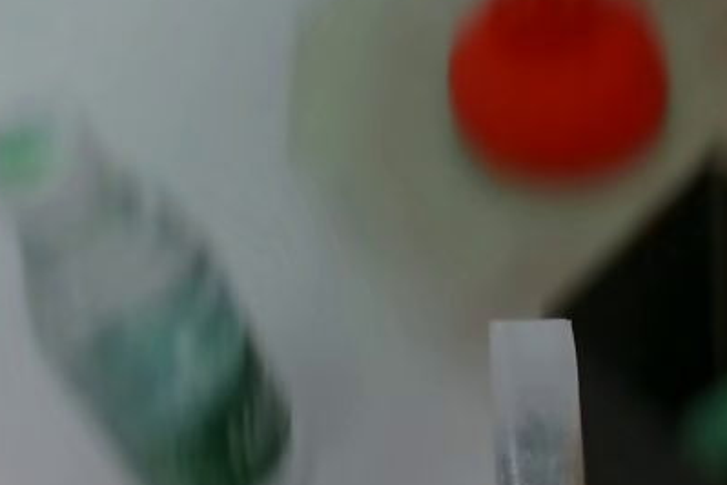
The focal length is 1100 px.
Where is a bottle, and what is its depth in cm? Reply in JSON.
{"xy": [152, 336], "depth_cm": 32.6}
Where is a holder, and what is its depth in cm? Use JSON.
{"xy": [706, 336], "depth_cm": 35.2}
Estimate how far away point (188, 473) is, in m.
0.349
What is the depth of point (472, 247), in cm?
46.4
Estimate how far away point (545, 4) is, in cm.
44.3
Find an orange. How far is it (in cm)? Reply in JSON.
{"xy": [562, 70], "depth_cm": 42.9}
